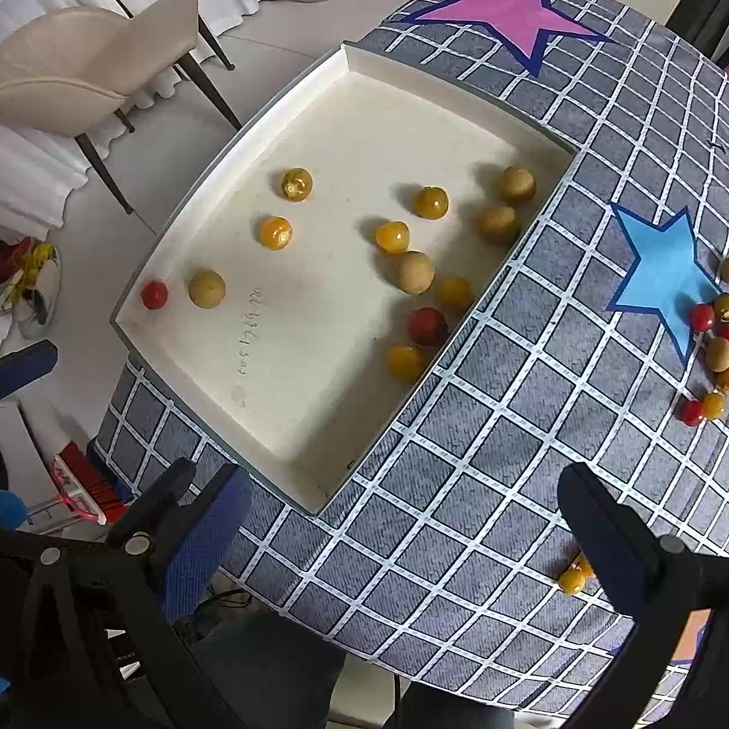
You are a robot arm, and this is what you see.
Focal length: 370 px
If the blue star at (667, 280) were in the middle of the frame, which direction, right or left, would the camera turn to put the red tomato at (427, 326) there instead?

Left.

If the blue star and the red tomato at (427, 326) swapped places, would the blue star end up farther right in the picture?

No.

